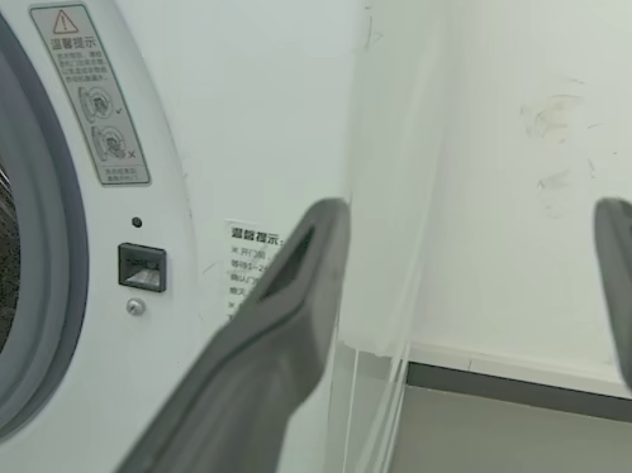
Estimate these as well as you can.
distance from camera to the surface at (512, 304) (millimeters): 951
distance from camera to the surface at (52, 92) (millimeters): 308
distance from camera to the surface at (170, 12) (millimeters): 255
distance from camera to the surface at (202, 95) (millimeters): 265
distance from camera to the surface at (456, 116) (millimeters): 869
